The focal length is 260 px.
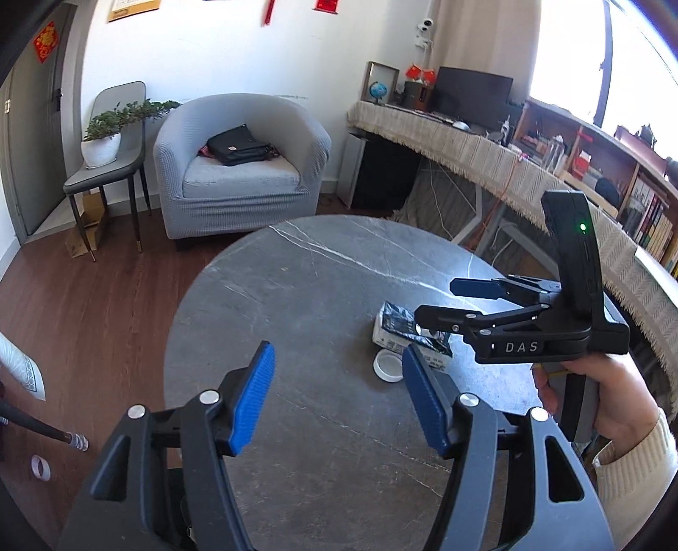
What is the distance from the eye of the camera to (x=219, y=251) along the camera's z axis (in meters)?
1.11

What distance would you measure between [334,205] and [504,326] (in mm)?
1608

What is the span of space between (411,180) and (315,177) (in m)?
0.90

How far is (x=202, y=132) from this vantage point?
1.01 m

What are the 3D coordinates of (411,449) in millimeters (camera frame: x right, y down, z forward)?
(58, 130, 164)

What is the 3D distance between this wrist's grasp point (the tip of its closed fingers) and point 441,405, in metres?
0.07

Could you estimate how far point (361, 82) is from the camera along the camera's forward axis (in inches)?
51.54

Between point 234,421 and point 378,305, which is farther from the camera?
point 378,305

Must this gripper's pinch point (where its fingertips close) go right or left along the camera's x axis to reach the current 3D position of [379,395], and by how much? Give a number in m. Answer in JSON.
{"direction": "right", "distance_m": 0.036}

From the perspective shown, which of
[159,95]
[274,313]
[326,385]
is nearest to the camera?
[326,385]

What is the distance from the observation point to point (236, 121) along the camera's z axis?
1116mm

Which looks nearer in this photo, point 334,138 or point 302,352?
point 302,352

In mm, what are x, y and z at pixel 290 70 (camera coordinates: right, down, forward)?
(-262, -1206, 1116)

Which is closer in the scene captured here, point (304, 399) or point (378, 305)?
point (304, 399)

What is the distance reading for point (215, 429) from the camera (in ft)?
0.20

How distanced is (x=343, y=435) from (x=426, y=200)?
168.2 centimetres

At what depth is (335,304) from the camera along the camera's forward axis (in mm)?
270

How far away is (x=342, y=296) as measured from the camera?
0.915 ft

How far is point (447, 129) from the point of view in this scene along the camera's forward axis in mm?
895

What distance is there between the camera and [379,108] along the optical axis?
1.23 metres

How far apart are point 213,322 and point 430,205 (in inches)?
64.26

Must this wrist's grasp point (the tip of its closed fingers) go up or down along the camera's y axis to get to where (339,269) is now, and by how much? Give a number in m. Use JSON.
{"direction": "up", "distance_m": 0.048}

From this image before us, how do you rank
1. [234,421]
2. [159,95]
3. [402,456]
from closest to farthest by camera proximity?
[234,421] → [402,456] → [159,95]

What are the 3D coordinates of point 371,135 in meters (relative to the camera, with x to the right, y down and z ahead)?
(0.210, -0.866, 1.375)

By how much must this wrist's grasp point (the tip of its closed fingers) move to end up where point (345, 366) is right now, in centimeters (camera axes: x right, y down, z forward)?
(0.7, 3.9, 8.5)

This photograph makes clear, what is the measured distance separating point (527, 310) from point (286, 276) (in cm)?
23.7

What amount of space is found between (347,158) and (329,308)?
1513 mm
